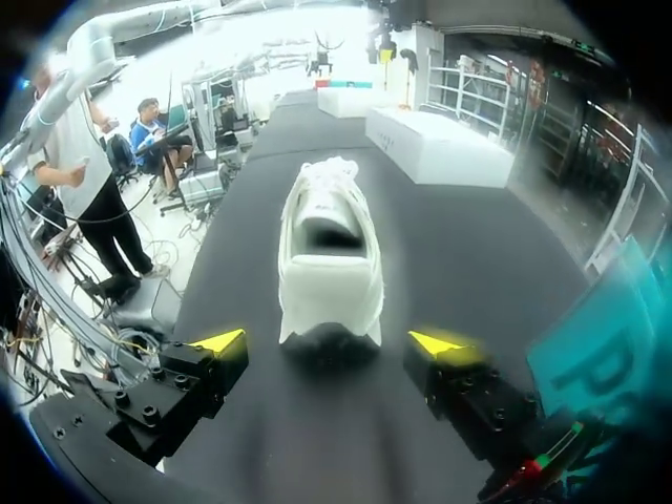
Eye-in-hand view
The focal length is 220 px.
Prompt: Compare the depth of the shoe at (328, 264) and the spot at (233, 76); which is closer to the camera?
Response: the shoe at (328, 264)

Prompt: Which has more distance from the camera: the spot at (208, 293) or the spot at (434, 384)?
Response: the spot at (208, 293)

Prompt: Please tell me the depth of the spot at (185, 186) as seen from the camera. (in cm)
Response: 161.5 cm

